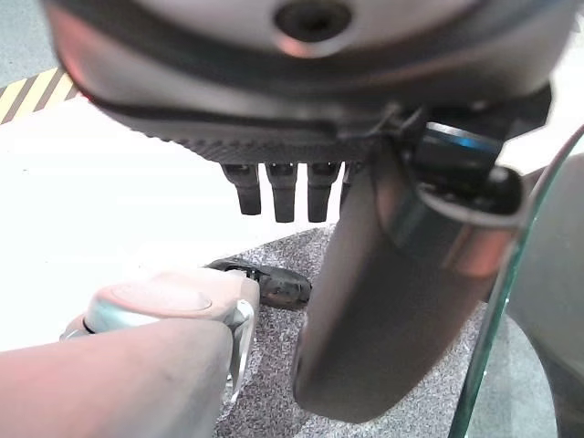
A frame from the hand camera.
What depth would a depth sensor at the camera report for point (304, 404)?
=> It's about 0.090 m away.
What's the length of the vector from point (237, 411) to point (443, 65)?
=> I get 0.542 m.
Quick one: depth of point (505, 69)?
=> About 0.045 m.
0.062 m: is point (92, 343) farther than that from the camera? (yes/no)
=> yes
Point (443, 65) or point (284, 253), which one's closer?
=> Looks like point (443, 65).
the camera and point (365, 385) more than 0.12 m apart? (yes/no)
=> no
